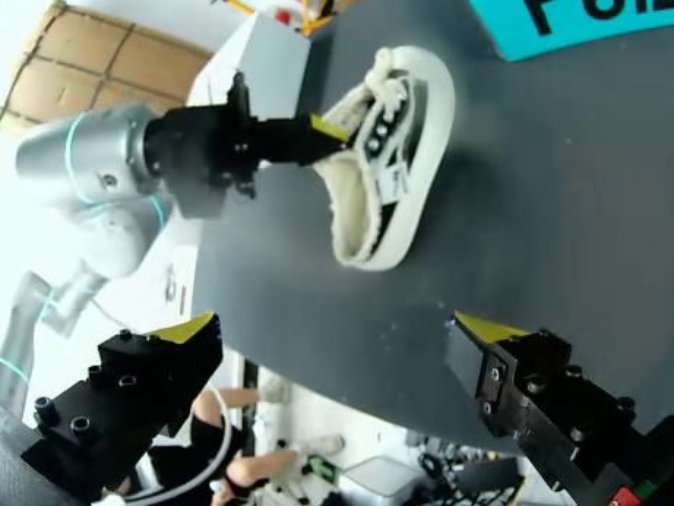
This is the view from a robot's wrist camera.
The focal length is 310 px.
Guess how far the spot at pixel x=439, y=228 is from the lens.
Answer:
approximately 296 millimeters
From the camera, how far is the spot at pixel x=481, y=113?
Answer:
approximately 270 millimeters
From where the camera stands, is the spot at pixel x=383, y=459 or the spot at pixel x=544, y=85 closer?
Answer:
the spot at pixel x=544, y=85
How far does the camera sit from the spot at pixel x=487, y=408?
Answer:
approximately 79 millimeters
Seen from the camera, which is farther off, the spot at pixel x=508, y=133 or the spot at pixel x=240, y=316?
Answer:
the spot at pixel x=240, y=316
